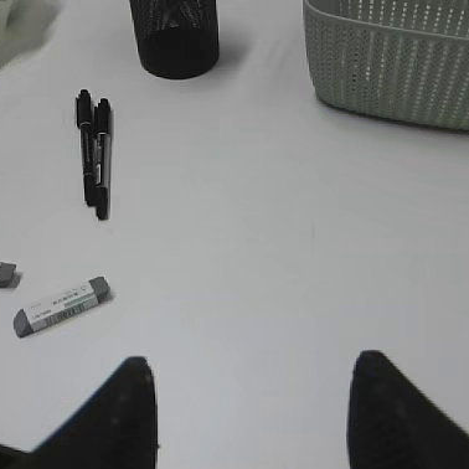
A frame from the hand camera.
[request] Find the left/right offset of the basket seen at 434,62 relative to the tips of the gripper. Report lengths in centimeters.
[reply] Right by 13.9 centimeters
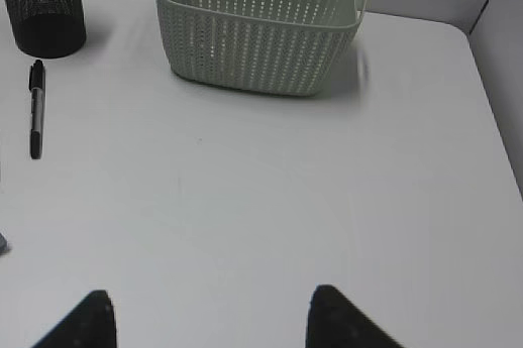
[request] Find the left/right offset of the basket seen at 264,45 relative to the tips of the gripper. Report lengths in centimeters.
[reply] Right by 5.3 centimeters
